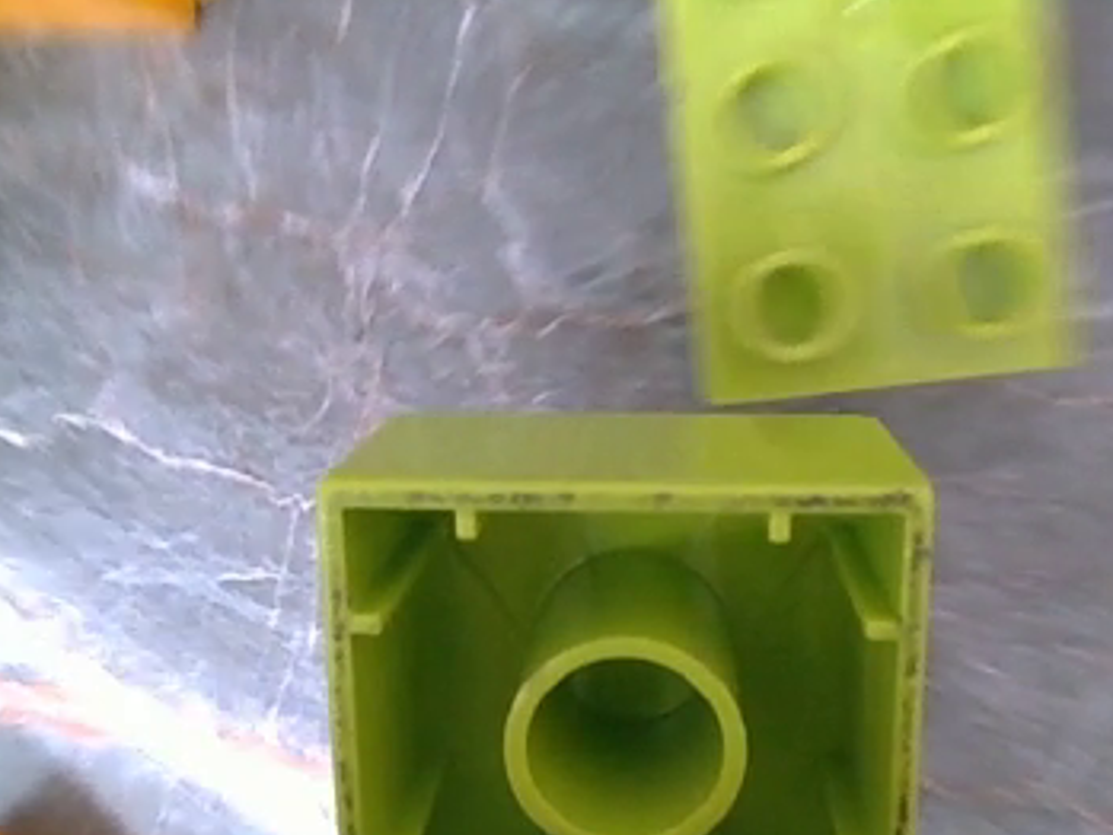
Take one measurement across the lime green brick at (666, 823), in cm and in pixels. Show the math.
Real size ≈ 3.0 cm
Edges: (342, 823), (910, 823)
Size in pixels = 910 - 342 = 568 px
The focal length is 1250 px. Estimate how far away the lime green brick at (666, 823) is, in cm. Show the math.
Depth = focal length * real size / size in pixels = 1250 * 3.0 / 568 = 6.6 cm
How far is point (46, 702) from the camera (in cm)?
13.4
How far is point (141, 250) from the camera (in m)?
0.128
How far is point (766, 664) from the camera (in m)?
0.076
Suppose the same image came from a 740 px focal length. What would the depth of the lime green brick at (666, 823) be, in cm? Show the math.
Depth = focal length * real size / size in pixels = 740 * 3.0 / 568 = 3.9 cm
